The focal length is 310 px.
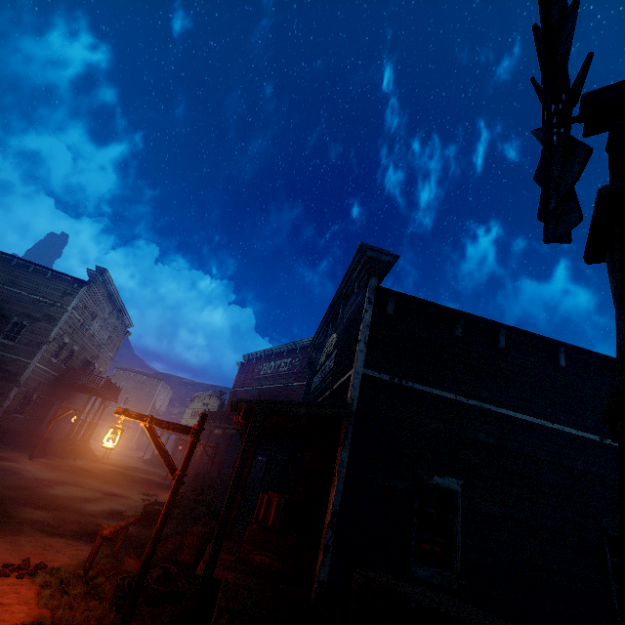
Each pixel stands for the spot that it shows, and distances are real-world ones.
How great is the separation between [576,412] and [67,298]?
90.7ft

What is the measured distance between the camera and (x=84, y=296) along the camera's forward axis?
2278 cm

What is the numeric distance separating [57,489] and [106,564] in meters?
8.41

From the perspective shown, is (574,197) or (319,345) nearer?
(574,197)

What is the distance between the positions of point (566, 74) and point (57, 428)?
118ft

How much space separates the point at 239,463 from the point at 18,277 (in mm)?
24930

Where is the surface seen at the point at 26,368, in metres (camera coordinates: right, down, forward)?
(-17.91, 3.52, 19.59)

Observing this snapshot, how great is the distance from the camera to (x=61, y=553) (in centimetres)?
709

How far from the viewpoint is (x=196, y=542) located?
24.8ft

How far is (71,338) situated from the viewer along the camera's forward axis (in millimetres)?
23266

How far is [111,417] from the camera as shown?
47.7 metres

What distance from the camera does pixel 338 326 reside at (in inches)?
441

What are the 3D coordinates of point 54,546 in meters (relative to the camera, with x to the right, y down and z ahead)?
(-6.06, 5.48, 7.33)

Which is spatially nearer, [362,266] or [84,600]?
[84,600]

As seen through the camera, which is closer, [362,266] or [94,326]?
[362,266]

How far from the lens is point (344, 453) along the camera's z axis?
20.0ft

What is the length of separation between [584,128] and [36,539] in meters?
12.9

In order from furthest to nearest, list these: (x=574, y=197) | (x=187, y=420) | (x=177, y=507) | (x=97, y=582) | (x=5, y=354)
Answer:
(x=187, y=420) → (x=5, y=354) → (x=177, y=507) → (x=97, y=582) → (x=574, y=197)

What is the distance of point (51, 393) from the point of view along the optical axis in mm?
23391

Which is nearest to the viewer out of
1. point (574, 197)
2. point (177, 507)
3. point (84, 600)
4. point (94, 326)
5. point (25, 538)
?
point (574, 197)

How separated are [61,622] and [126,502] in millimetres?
10515

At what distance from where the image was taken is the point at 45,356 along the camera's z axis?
68.2 feet

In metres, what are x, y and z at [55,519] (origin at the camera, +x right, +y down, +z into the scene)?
(-7.58, 6.08, 9.20)
